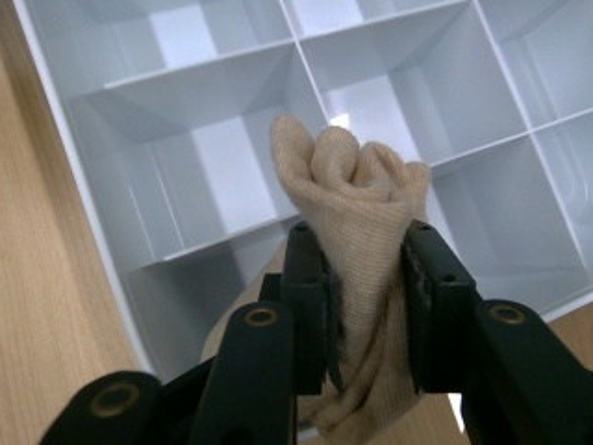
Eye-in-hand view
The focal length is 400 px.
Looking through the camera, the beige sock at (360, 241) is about 3 inches away.
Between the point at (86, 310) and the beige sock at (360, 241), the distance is 6 inches.
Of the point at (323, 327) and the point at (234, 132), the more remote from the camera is the point at (234, 132).
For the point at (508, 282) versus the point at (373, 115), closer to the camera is the point at (508, 282).
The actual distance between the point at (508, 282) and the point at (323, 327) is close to 6 inches.
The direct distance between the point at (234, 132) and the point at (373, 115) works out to 3 inches.
